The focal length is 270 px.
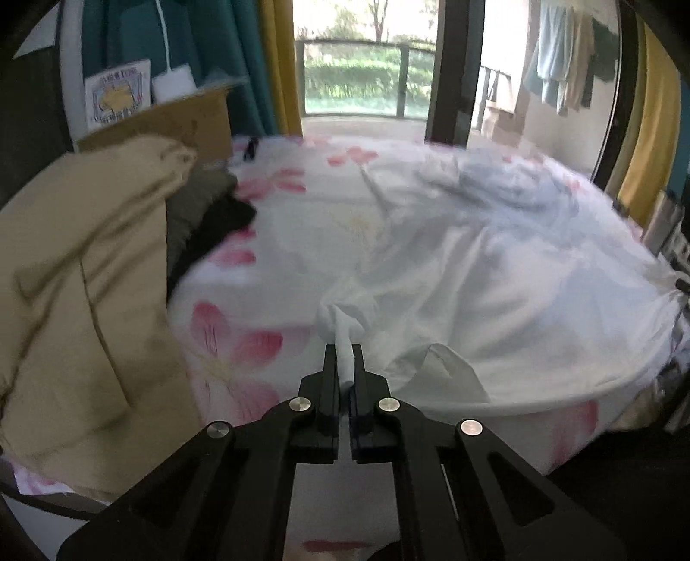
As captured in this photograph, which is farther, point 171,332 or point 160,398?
point 171,332

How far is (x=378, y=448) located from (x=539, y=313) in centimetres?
19.1

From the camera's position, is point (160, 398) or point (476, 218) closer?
point (160, 398)

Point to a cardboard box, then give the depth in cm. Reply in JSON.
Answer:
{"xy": [173, 121], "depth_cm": 28.5}

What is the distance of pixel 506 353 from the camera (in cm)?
14.8

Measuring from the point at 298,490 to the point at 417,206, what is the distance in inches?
11.34

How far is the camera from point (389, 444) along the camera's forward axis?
0.212 feet

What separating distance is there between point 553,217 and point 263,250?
42.2cm

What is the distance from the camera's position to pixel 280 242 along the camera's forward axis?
24.1 centimetres

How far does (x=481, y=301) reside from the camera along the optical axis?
0.19m

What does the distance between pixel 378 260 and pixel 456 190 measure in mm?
190

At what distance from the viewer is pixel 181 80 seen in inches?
13.02

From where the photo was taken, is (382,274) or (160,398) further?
(382,274)

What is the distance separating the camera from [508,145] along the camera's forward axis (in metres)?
1.70

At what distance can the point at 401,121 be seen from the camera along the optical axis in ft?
5.44

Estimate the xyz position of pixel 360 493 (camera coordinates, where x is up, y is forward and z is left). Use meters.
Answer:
(-0.110, 0.106, -0.009)

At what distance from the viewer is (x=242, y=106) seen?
0.40 metres

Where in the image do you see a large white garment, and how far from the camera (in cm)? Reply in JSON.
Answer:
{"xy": [496, 276], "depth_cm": 21.3}

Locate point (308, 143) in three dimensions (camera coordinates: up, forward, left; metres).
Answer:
(0.260, 0.454, 0.063)
